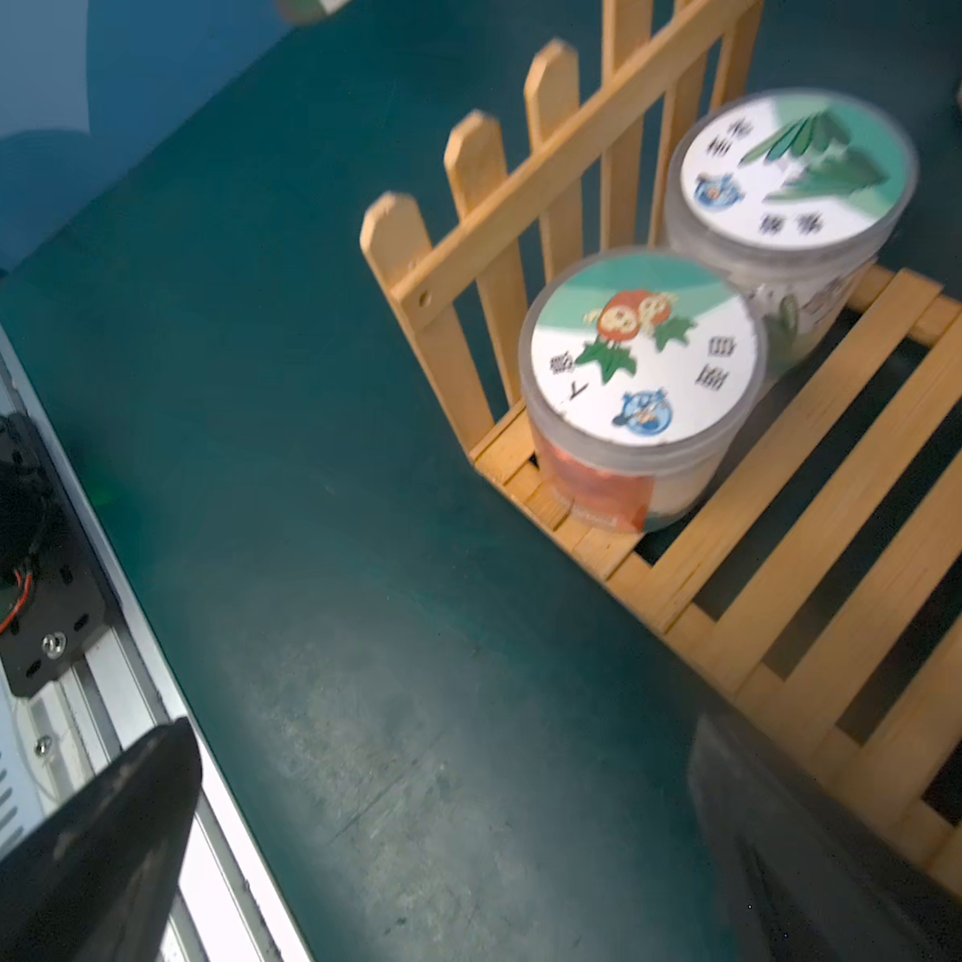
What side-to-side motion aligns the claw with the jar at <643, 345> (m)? Right by 0.073m
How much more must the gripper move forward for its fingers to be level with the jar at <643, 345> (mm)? 131mm
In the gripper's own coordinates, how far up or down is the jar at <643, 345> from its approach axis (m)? Up by 0.032m
